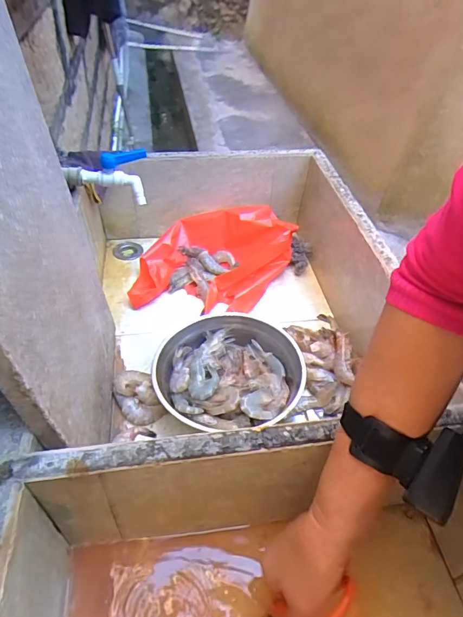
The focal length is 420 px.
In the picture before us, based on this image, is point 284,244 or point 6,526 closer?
point 6,526

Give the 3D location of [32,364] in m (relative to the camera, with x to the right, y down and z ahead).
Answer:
(-0.174, 0.049, 0.369)

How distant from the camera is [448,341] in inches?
13.01

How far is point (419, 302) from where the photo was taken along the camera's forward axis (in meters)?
0.33

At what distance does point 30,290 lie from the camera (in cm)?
38.5

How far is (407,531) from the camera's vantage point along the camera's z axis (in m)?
0.54

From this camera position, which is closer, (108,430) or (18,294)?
(18,294)

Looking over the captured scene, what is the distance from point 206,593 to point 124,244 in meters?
0.71

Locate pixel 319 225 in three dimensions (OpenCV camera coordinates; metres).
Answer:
(0.187, -0.178, 0.902)

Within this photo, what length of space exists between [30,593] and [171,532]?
16.0 cm

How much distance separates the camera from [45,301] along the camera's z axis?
0.42m

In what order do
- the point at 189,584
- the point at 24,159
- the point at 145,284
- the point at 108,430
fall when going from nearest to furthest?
1. the point at 24,159
2. the point at 189,584
3. the point at 108,430
4. the point at 145,284

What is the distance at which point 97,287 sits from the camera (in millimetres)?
673

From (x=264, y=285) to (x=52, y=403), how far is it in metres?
0.50

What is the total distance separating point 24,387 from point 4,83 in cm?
28.1

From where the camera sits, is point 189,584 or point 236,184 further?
point 236,184

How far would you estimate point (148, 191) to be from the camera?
90.0 cm

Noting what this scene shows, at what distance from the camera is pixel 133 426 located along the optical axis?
62.2 cm

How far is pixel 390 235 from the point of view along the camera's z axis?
7.154 ft

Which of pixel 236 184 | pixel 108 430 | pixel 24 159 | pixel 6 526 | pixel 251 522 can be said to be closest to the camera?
pixel 6 526

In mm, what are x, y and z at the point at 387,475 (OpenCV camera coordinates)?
(127, 136, 342)

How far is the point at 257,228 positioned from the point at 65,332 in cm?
50.5

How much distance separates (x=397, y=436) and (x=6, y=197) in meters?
0.39
